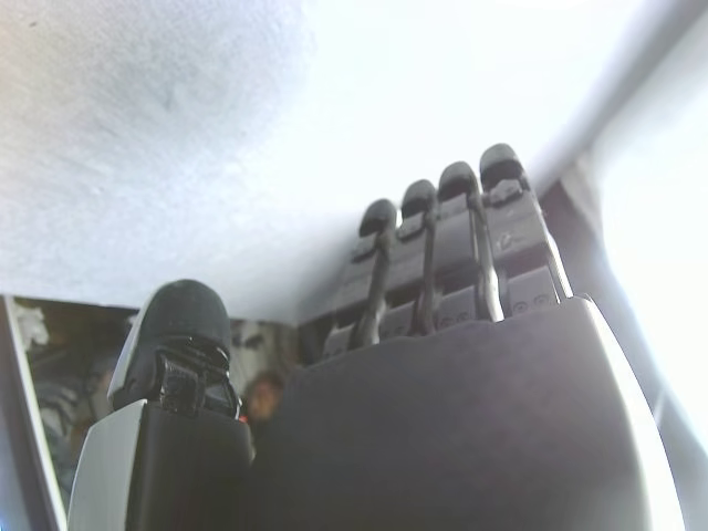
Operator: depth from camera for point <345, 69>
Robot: 21.2 centimetres
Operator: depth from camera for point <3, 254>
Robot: 24.4 centimetres
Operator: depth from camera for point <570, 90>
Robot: 34.0 centimetres
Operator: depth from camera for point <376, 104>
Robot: 25.1 centimetres
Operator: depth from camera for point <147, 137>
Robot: 20.3 centimetres
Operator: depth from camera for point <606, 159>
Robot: 50.0 centimetres
